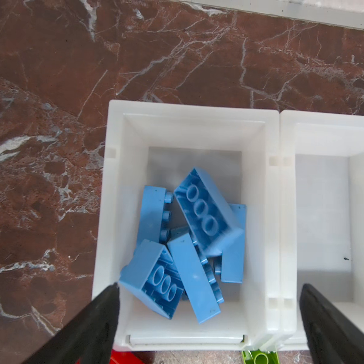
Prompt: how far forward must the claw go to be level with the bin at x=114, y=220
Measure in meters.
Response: Approx. 0.048 m.

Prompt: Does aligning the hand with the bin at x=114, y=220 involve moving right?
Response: No.

